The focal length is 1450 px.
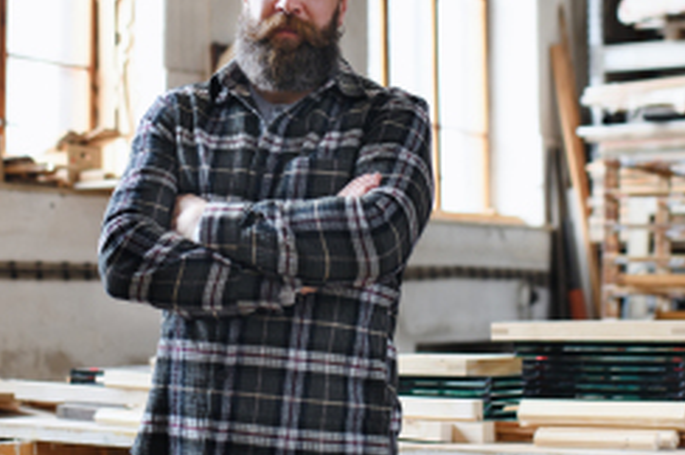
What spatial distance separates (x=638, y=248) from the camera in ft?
29.7

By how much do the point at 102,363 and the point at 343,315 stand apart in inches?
165

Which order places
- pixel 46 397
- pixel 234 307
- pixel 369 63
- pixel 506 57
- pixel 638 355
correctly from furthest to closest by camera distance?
pixel 506 57
pixel 369 63
pixel 46 397
pixel 638 355
pixel 234 307

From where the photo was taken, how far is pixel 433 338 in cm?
852

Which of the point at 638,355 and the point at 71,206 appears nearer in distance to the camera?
the point at 638,355

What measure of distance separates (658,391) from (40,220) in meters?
3.43

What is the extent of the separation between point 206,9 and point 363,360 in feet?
15.7

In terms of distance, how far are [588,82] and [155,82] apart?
13.8ft

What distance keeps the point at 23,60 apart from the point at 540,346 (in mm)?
3693

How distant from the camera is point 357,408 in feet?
7.94

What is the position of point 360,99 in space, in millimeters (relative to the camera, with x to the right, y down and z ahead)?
(33, -235, 2660)

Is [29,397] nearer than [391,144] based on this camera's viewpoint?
No

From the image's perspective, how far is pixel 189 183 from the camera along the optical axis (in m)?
2.65

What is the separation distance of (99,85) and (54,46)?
0.29m

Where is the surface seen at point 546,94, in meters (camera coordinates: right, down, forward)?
(1.37, -0.90, 9.81)

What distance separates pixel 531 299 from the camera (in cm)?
954

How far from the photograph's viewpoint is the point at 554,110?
32.5 ft

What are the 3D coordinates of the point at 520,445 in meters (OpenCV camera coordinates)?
(0.40, 0.48, 3.32)

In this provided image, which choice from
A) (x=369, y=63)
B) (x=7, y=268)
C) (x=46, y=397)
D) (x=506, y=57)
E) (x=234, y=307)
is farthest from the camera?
(x=506, y=57)

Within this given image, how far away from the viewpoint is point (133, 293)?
254 centimetres

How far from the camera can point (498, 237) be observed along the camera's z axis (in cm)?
918

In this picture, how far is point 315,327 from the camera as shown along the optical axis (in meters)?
2.46

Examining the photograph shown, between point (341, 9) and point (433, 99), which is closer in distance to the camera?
point (341, 9)
